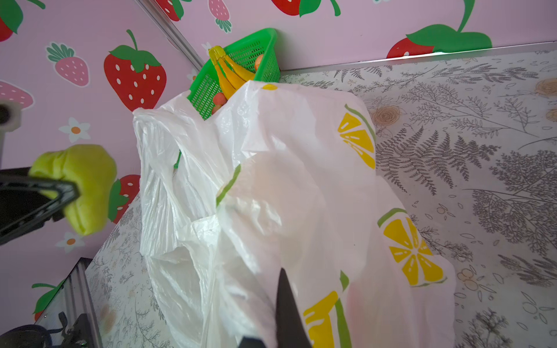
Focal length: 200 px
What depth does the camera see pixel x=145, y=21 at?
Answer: 61.9 centimetres
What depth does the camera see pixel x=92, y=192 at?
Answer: 22.3 centimetres
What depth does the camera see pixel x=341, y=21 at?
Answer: 38.9 centimetres
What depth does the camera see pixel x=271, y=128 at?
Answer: 13.9 centimetres
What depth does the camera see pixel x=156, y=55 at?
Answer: 65.7 centimetres
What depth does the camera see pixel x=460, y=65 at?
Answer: 30.0 centimetres
